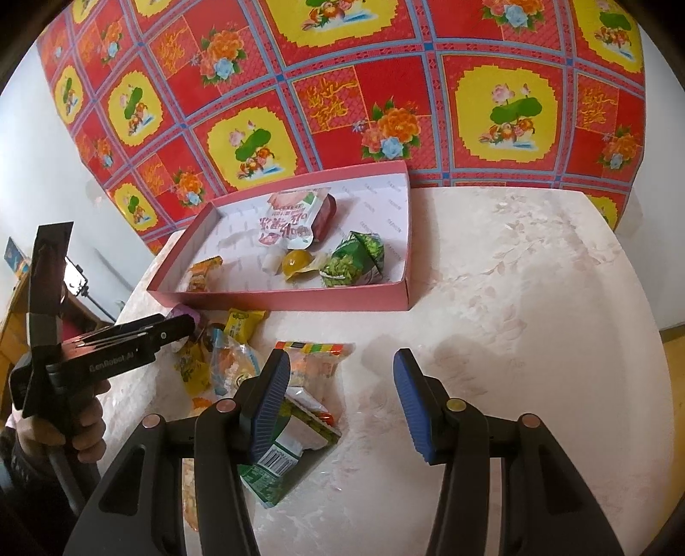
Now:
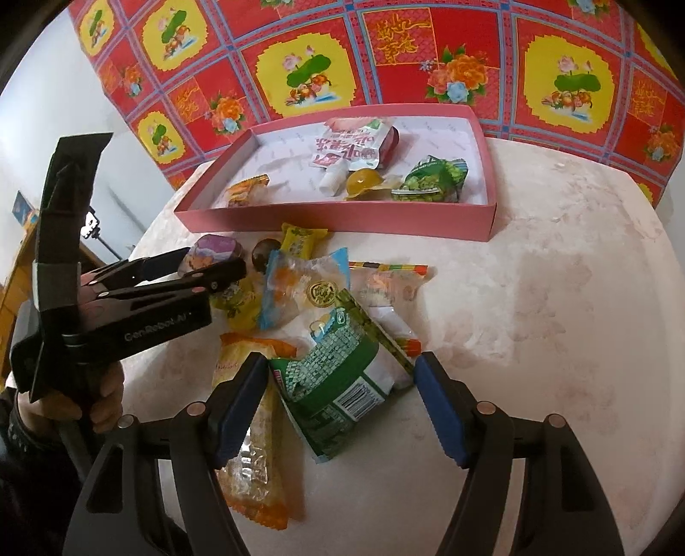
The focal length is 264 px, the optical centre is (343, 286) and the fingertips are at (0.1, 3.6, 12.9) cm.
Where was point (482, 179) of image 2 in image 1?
[407, 243]
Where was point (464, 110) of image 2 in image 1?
[400, 166]
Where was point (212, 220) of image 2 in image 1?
[178, 299]
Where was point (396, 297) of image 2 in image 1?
[312, 376]
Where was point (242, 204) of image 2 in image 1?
[199, 288]
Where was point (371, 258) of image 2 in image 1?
[300, 336]
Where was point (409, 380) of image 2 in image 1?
[324, 442]
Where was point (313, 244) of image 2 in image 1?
[253, 325]
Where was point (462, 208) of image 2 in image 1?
[373, 288]
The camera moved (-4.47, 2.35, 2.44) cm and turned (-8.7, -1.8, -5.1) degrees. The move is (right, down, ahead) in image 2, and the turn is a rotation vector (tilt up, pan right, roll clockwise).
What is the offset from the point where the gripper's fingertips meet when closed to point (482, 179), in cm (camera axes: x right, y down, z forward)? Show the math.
Same point in image 1: (407, 243)
Lens distortion: too large to triangulate
Estimated depth ≈ 18.0 cm
Right of the camera ≈ 11.3 cm
Down from the camera ≈ -8.7 cm
Offset = (right, down, depth) − fingertips = (11.3, -8.7, 18.0) − (0.1, 3.6, 12.9) = (11.2, -12.3, 5.1) cm
Between the fingers? no
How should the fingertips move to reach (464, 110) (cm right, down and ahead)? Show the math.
Same point in image 1: (400, 166)
Lens distortion: too large to triangulate
Estimated depth ≈ 20.7 cm
Right of the camera ≈ 12.6 cm
Down from the camera ≈ -18.2 cm
Offset = (right, down, depth) − fingertips = (12.6, -18.2, 20.7) − (0.1, 3.6, 12.9) = (12.5, -21.8, 7.8) cm
Between the fingers? no
